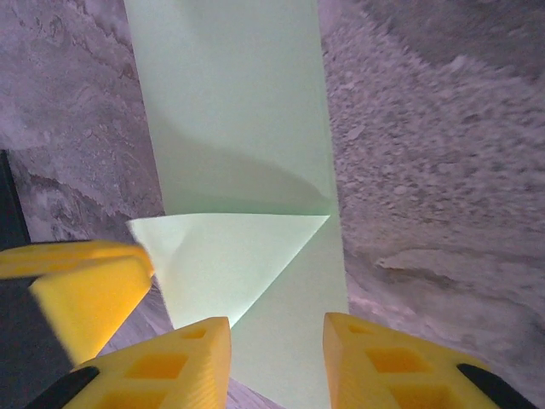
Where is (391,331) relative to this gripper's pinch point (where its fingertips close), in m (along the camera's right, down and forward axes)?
(0.026, -0.006, -0.016)

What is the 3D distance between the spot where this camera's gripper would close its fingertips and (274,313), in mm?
46

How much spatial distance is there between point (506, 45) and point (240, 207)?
97mm

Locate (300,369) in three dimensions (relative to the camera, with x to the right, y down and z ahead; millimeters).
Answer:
(11, 67, 135)

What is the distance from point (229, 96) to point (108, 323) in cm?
9.5

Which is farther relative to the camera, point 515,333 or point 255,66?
point 255,66

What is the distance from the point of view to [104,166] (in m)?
0.210

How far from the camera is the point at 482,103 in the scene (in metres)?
0.074

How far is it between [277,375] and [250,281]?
0.045 meters

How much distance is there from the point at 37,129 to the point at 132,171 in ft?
0.512

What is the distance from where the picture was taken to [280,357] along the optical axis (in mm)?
142

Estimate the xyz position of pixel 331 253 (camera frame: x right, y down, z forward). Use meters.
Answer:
(0.019, 0.016, 0.111)

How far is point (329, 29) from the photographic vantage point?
0.304 feet

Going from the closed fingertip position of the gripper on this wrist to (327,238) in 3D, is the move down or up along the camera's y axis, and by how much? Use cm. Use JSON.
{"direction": "up", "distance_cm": 2.4}

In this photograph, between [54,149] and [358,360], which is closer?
[358,360]

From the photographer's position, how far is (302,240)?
0.386 ft

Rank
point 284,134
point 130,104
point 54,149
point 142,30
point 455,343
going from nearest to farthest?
point 455,343 → point 284,134 → point 142,30 → point 130,104 → point 54,149

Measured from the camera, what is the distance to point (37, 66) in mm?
244

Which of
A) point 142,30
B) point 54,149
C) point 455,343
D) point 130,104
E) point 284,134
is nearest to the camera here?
point 455,343

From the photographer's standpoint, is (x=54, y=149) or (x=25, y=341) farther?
(x=54, y=149)

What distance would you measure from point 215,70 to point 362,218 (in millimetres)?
78

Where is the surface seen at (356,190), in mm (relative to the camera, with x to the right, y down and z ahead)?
(25, -4, 100)

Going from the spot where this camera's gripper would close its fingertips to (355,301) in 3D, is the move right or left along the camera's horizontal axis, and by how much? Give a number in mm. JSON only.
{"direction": "right", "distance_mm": 26}

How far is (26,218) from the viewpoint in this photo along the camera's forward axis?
0.379m

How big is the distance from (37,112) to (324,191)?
273 millimetres

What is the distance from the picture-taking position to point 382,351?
71 millimetres

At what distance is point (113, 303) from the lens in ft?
0.410
